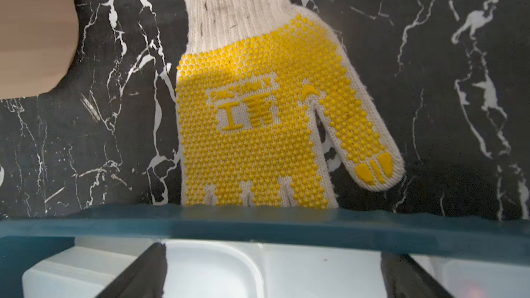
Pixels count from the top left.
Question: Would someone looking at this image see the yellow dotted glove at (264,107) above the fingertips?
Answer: Yes

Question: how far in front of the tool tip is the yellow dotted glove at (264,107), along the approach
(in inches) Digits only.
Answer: 3.1

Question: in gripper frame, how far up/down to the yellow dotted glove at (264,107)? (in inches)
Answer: up by 0.9

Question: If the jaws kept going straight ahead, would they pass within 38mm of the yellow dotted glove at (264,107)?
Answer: Yes

